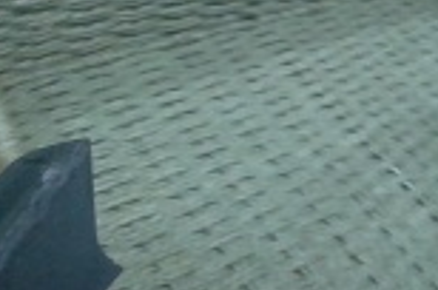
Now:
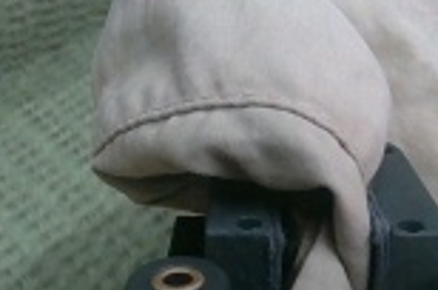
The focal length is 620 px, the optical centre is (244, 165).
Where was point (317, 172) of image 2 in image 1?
out of view
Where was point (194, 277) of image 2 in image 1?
on the gripper
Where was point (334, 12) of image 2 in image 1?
out of view
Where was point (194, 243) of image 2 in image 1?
on the gripper
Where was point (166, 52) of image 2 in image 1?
out of view
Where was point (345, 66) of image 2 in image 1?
out of view
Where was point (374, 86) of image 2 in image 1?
out of view
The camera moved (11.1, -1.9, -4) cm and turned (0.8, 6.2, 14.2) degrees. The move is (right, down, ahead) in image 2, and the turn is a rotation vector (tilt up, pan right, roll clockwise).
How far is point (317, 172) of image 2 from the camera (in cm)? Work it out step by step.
In image 1: out of view, so can't triangulate
Depth ≈ 8.5 cm
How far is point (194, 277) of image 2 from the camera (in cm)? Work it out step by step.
In image 1: it moves with the camera, so can't triangulate
Depth ≈ 7.7 cm
